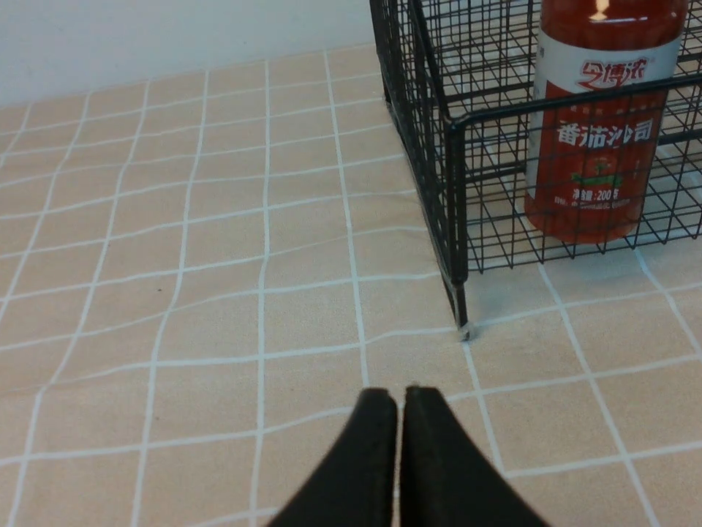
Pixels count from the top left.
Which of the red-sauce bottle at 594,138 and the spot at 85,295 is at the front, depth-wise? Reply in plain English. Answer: It's the red-sauce bottle at 594,138.
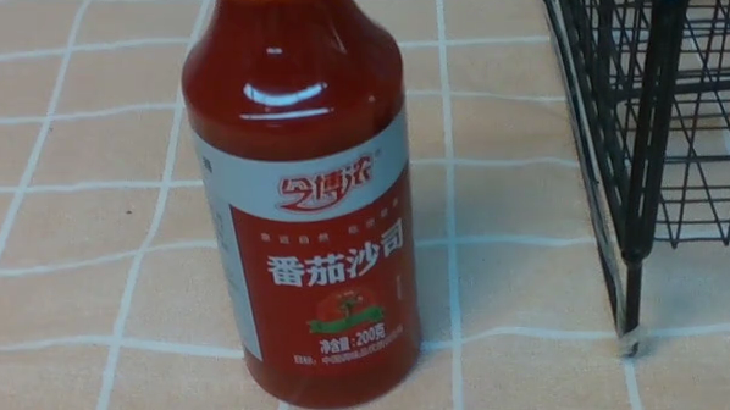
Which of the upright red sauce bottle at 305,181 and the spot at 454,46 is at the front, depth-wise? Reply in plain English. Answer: It's the upright red sauce bottle at 305,181.
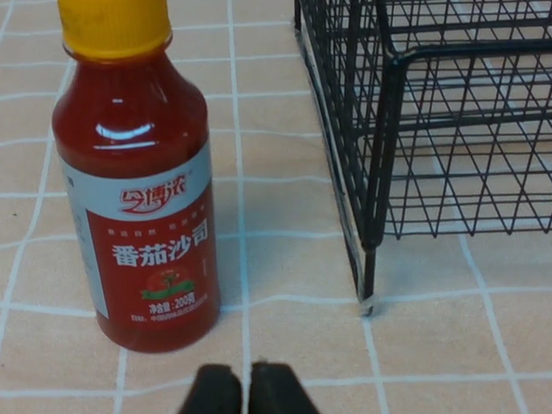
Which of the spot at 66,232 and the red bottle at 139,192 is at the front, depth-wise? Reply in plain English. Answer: It's the red bottle at 139,192.
